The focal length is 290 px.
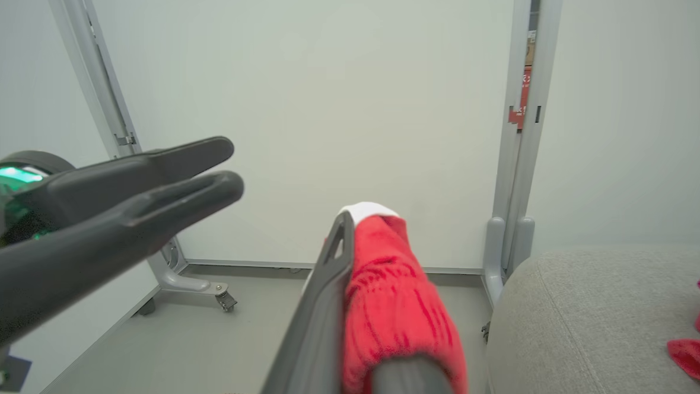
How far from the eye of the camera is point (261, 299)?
0.858 m

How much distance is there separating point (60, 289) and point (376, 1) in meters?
0.673

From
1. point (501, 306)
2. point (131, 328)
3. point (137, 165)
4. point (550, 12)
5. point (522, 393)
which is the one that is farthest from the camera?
point (131, 328)

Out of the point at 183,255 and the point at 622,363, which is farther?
the point at 183,255

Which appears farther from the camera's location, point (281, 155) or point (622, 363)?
point (281, 155)

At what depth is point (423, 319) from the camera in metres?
0.065

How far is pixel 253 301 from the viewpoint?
85.7cm

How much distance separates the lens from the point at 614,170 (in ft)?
2.054

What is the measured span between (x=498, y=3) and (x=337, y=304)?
0.688m

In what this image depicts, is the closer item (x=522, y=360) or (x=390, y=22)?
(x=522, y=360)

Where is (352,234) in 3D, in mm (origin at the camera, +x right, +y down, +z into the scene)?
(1, 12, 95)

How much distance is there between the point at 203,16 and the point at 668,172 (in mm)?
1081

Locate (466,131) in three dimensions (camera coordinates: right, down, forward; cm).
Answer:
(26.0, -14.6, 65.4)

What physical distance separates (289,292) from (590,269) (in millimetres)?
732

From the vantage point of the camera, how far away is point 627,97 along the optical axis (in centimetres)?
56.9

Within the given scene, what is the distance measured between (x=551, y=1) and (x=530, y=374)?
0.634 m

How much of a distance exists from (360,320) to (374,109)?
64.5cm

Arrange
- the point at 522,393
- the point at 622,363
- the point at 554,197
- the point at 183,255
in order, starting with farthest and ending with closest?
the point at 183,255 > the point at 554,197 > the point at 522,393 > the point at 622,363

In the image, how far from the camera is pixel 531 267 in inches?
16.63

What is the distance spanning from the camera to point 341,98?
2.198ft

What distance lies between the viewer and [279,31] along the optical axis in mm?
633

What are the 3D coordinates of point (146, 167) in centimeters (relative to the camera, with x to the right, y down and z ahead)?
(-8.8, -1.3, 12.2)

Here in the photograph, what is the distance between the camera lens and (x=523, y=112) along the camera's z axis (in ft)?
2.042
